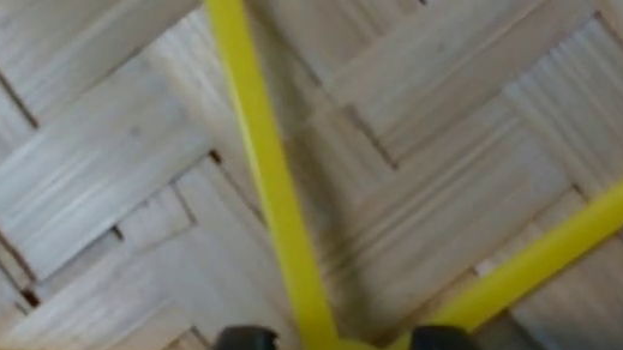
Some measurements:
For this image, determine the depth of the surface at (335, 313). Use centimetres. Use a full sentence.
The surface at (335, 313) appears at a camera distance of 12.1 centimetres.
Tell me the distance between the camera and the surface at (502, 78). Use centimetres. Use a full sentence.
The z-distance from the camera to the surface at (502, 78) is 11.9 centimetres.
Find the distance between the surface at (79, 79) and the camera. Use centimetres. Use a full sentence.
In camera coordinates, the surface at (79, 79) has a depth of 12.5 centimetres.
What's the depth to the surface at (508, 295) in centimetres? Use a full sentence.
The distance from the camera to the surface at (508, 295) comes out to 12.0 centimetres.
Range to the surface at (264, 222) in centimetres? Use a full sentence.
The surface at (264, 222) sits 12.2 centimetres from the camera.
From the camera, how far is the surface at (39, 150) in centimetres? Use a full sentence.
From the lens, the surface at (39, 150) is about 12.7 centimetres away.
